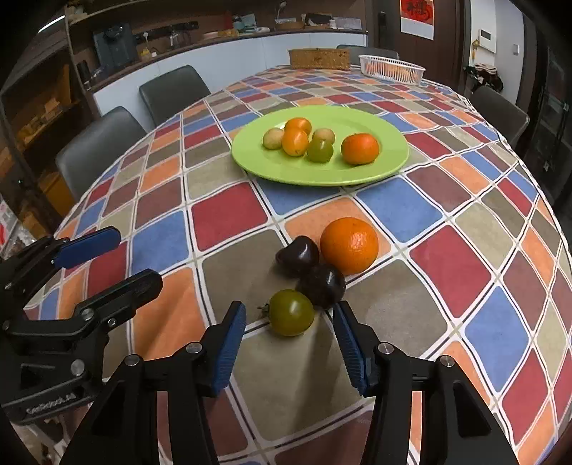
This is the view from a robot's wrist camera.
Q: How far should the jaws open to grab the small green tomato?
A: Looks like 2.7 cm.
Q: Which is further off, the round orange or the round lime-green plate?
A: The round lime-green plate, by depth.
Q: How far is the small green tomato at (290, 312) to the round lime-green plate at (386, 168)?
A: That's roughly 16.4 cm.
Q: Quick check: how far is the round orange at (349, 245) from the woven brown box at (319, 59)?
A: Roughly 93.2 cm in a straight line.
